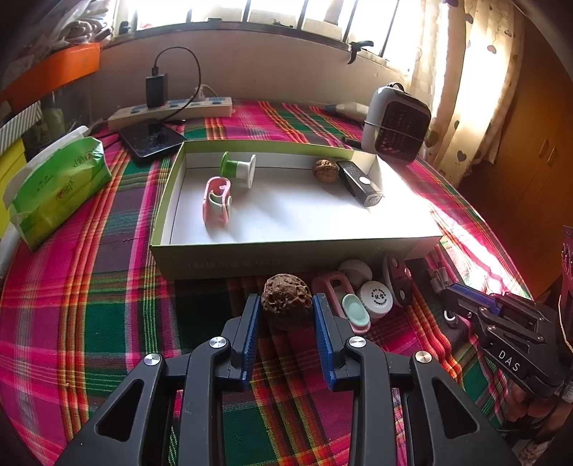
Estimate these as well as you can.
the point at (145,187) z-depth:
194 millimeters
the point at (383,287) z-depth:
146 millimeters
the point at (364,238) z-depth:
145 millimeters
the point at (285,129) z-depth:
348 millimeters
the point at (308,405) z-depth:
103 millimeters
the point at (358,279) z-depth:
148 millimeters
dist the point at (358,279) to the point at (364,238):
29 millimeters
